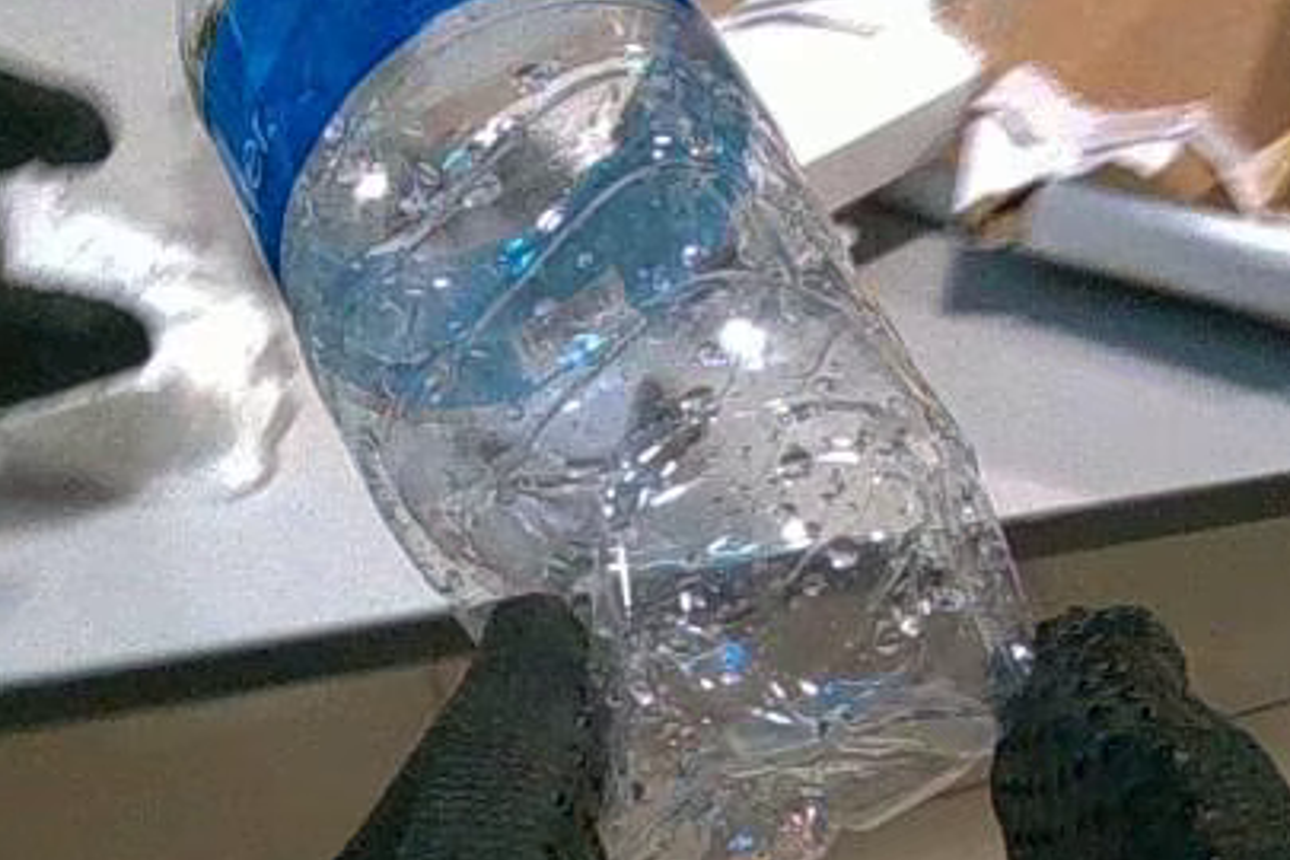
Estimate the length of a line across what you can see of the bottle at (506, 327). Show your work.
Actual size ≈ 4.9 cm
Edges: (339, 427), (792, 159)
Size in the image = √((792 - 339)² + (427 - 159)²) = 526 px
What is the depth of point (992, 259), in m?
0.326
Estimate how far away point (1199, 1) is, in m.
0.385
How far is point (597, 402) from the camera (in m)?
0.103
